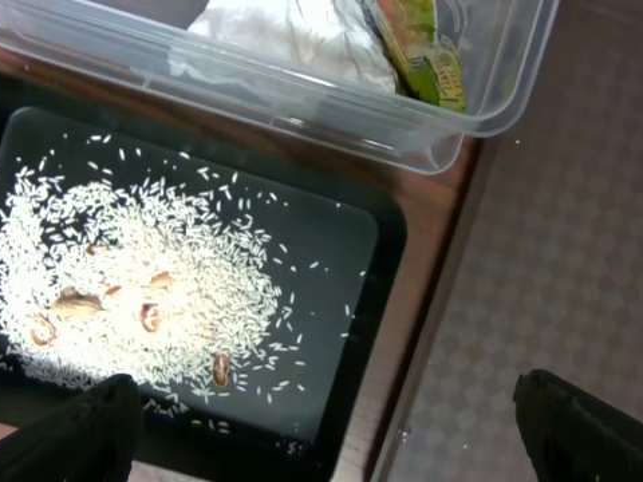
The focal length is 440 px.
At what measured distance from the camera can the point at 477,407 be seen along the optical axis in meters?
0.289

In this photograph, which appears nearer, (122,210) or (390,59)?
(390,59)

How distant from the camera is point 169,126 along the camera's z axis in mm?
274

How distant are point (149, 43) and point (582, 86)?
271 mm

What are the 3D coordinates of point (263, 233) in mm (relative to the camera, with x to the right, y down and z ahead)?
(-38, -5, 283)

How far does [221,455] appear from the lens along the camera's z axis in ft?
0.912

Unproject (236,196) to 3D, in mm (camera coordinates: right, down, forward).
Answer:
(-55, -29, 283)

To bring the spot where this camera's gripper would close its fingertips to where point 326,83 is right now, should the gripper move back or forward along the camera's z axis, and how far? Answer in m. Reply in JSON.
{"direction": "forward", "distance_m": 0.096}

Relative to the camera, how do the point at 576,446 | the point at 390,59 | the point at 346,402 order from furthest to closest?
the point at 346,402, the point at 390,59, the point at 576,446

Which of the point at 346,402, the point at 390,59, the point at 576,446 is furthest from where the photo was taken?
the point at 346,402

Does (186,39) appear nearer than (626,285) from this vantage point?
Yes

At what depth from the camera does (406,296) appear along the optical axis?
28.9cm

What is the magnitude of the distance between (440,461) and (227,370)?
6.09 inches

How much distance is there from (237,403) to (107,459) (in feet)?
0.685

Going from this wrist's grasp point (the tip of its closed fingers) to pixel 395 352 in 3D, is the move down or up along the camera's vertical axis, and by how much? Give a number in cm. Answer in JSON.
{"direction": "down", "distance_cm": 4.0}

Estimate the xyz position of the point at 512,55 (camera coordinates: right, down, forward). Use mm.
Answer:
(87, -85, 197)

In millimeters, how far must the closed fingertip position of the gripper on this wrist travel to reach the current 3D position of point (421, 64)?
183

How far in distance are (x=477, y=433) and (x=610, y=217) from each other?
171 mm

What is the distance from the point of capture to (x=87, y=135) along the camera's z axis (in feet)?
0.919

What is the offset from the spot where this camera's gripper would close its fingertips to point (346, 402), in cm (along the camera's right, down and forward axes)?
(1.6, 6.8, 17.9)

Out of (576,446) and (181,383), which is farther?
(181,383)

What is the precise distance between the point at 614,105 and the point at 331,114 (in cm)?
19.7

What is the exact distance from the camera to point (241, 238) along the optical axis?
0.928 feet

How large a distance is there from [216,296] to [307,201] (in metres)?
0.085

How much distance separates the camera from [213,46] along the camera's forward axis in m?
0.185

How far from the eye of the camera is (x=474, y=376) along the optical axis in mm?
289

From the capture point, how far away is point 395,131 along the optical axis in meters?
0.255
